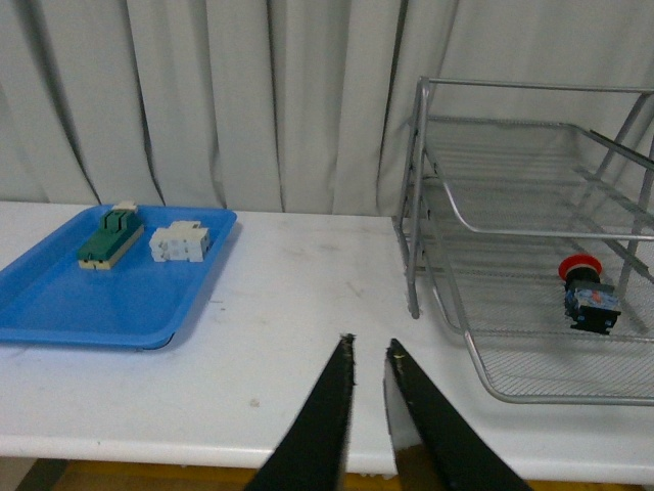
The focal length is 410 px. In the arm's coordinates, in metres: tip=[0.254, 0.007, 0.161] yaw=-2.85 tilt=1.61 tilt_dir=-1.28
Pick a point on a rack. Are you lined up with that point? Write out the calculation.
Rack: at (414, 206)
Where the gripper would land if it went straight down: below the picture
Gap right in the picture: about 0.109 m
Gap up in the picture: about 0.406 m
Picture right, in the arm's axes = (cos(yaw), sin(yaw)) = (cos(-2.85), sin(-2.85)) = (-0.958, -0.287)
Picture up, in the arm's axes = (-sin(yaw), cos(yaw)) = (0.287, -0.958)
Move = gap right * picture right + gap up * picture up = 0.109 * (-0.958, -0.287) + 0.406 * (0.287, -0.958) = (0.012, -0.420) m
Goal = tip + move = (0.254, 0.007) + (0.012, -0.420) = (0.266, -0.413) m
Length of the move = sqrt(0.012^2 + (-0.420)^2) = 0.420 m
Lined up (within 0.02 m)? 0.420 >= 0.02, so no
